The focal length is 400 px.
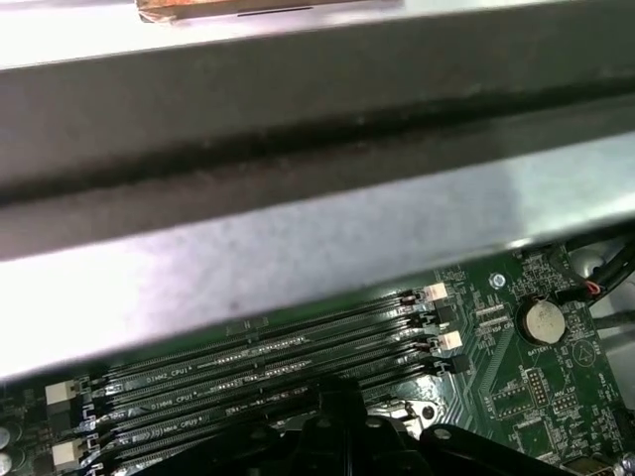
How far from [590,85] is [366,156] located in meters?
0.019

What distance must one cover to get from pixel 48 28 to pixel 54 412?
0.190 meters

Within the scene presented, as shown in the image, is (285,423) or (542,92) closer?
(542,92)

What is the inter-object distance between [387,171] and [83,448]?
6.29 inches

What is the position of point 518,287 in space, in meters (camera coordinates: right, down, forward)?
(0.098, 0.022, 0.190)

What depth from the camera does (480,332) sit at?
18.2cm

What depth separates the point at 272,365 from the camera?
0.538 feet

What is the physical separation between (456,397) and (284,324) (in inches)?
3.28

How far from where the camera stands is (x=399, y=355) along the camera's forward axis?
17.2 cm

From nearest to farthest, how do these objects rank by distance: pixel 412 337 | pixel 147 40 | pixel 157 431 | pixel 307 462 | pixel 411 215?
pixel 411 215 < pixel 307 462 < pixel 157 431 < pixel 412 337 < pixel 147 40

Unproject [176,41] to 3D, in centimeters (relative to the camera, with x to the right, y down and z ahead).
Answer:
(-7.6, -11.0, 21.3)

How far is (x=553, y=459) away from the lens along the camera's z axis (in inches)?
6.86

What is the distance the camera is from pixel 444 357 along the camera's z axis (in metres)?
0.170

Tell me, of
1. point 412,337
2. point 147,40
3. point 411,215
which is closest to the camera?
point 411,215

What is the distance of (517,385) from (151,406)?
159 millimetres

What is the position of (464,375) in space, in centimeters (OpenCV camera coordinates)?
(6.7, 6.0, 17.6)

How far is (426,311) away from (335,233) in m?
0.154

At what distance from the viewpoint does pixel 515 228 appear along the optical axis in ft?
0.090

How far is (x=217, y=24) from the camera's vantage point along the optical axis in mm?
218

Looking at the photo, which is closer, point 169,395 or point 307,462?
point 307,462

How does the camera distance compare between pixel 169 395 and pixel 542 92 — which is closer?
pixel 542 92

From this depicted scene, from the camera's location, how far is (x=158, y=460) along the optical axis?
0.152m

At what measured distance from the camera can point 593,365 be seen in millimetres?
187
